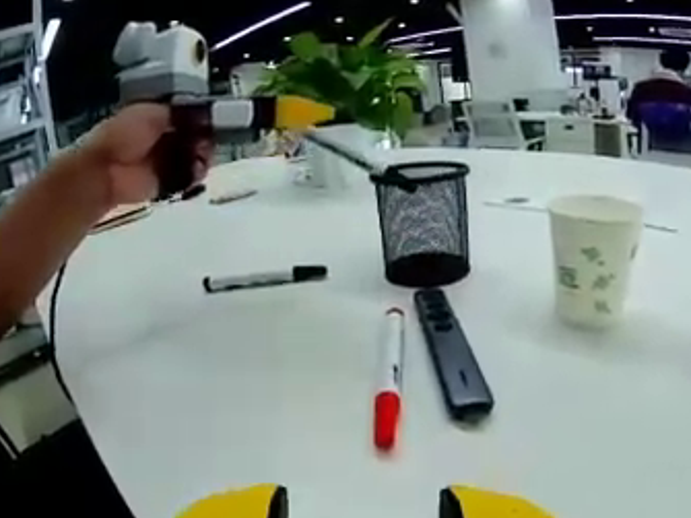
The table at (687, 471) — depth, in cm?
~14.0 cm

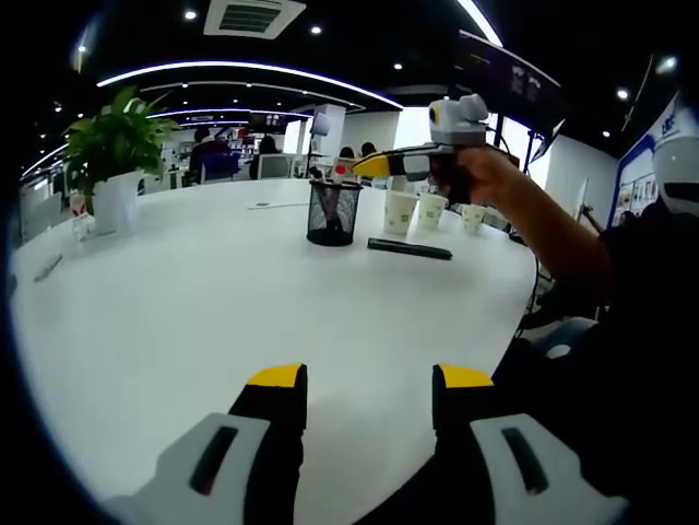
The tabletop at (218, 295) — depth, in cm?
~20.7 cm

